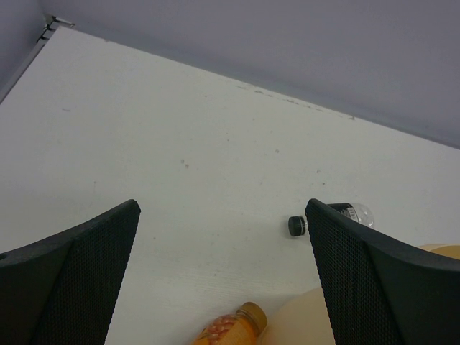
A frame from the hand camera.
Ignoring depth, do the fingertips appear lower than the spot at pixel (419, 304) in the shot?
No.
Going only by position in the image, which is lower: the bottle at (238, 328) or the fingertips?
The bottle at (238, 328).
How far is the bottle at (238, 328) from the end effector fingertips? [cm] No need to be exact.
23 cm.
